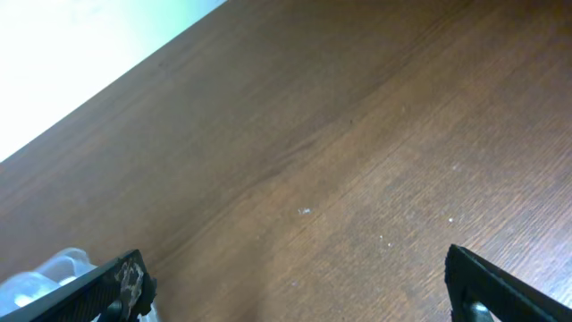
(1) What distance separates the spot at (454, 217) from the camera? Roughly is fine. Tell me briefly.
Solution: Estimated at 26 cm.
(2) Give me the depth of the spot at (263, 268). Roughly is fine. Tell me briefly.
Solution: About 29 cm.
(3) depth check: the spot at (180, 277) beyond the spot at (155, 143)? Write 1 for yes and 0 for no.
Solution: 0
